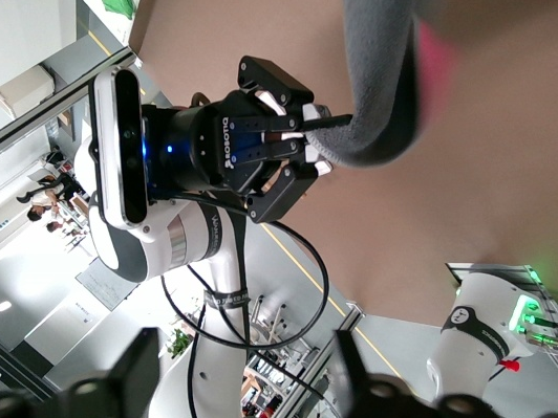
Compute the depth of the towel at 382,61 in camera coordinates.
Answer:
Depth: 9.6 in.
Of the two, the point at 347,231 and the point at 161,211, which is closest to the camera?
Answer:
The point at 161,211 is nearer.
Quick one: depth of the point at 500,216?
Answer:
The camera is 28.6 in from the point at 500,216.
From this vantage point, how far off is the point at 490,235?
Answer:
Depth: 30.7 in.
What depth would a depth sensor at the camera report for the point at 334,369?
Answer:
Close to 5.8 in.
